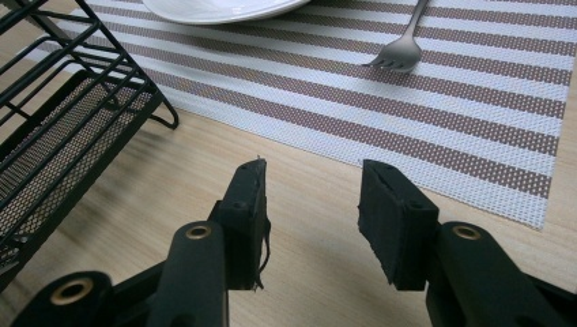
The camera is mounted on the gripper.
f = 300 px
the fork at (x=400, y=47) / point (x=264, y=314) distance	0.170 metres.
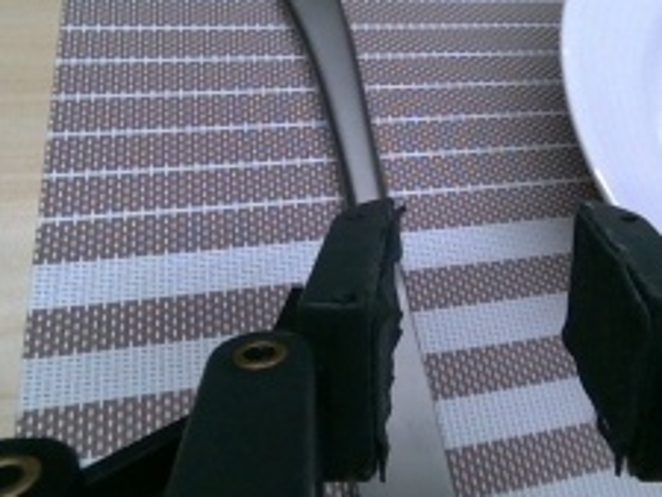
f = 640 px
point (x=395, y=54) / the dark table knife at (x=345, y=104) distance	0.030 metres.
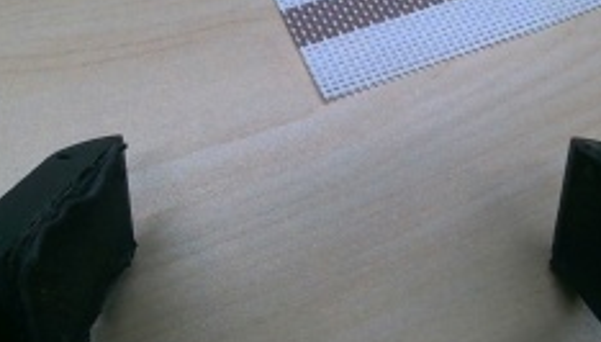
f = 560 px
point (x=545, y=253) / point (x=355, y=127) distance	0.044 metres.
